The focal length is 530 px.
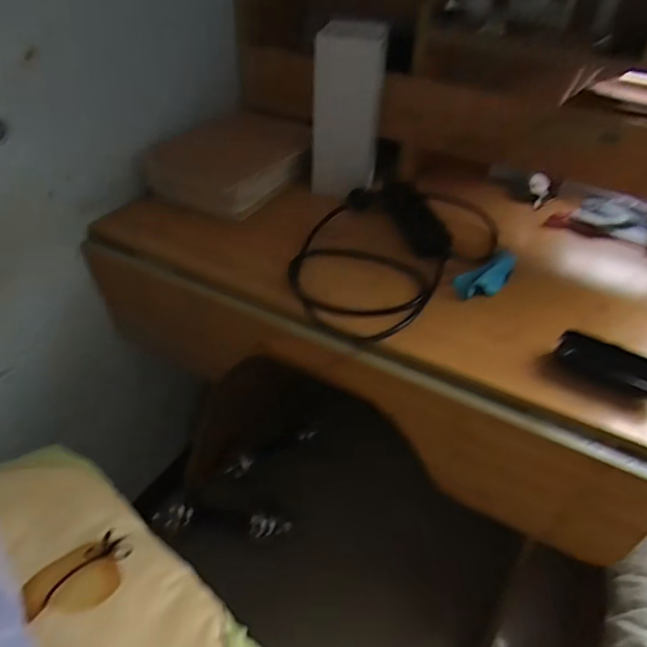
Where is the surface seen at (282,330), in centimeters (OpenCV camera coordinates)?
(-5.1, 0.9, 66.4)

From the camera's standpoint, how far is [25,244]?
683mm

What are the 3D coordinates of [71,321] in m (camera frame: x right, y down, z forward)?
(-0.372, -0.003, 0.781)

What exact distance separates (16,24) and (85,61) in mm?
97

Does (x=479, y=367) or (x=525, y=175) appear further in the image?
(x=525, y=175)

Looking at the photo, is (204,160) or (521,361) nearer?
(521,361)

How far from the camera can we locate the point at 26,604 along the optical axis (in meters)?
0.410

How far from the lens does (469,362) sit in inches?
24.38

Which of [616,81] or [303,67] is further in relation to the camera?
[616,81]

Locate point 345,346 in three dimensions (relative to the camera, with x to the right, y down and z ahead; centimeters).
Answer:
(2.6, 2.7, 62.0)

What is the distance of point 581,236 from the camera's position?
0.808 meters

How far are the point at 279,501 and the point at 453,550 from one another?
1.401ft

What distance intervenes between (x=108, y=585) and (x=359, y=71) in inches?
27.21

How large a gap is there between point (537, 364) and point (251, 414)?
2.757 ft

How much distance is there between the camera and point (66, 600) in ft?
1.396

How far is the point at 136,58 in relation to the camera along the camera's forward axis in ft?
2.455

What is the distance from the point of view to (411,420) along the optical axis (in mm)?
649

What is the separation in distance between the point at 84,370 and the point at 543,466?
2.183 ft

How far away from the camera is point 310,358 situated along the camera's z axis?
0.680 m

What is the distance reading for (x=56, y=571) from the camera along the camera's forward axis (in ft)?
1.476

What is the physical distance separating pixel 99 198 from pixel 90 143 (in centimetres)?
7.7

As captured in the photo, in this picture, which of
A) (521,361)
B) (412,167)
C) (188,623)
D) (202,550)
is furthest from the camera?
(202,550)

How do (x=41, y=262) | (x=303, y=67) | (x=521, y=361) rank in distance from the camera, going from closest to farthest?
(x=521, y=361) → (x=41, y=262) → (x=303, y=67)
